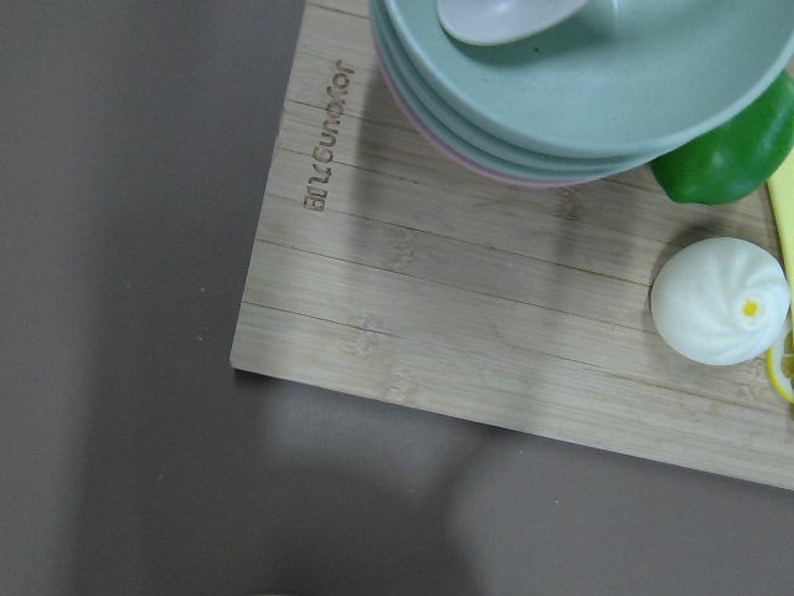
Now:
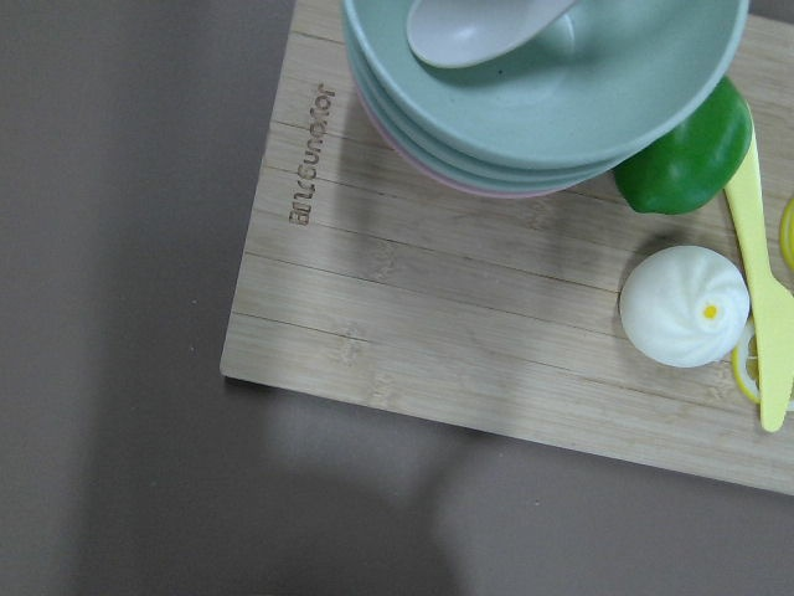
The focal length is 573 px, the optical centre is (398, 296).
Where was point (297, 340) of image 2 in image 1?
[311, 332]
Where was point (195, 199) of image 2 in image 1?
[204, 182]
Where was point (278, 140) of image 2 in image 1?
[293, 121]
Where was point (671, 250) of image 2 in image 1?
[709, 242]
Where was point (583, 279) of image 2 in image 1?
[613, 272]
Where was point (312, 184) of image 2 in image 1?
[328, 168]
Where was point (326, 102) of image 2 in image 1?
[345, 80]
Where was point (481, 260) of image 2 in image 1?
[506, 250]
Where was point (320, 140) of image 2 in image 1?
[337, 121]
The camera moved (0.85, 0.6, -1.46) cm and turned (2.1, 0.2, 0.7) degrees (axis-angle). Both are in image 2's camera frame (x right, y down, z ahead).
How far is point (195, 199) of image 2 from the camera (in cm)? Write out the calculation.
Same point in image 1: (204, 182)
Lens distortion: small
Without the rotation = (204, 182) rotated by (-2.1, -0.2, -0.7) degrees = (202, 206)
Disparity in x = 202 - 195 = 7 px, too small to triangulate
Depth by eye ≈ 30.5 cm
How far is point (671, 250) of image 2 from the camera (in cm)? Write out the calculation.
Same point in image 1: (709, 242)
Lens distortion: small
Without the rotation = (709, 242) rotated by (-2.1, -0.2, -0.7) degrees = (705, 259)
Disparity in x = 705 - 671 = 34 px
Pixels from centre = 705 - 398 = 307 px
Depth = (focal length · move right - pixels from centre · move ahead) / disparity = (573 · 0.85 - 307 · (-1.46)) / 34 = (487.05 - (-448.22)) / 34 = 935.27 / 34 = 27.5 cm
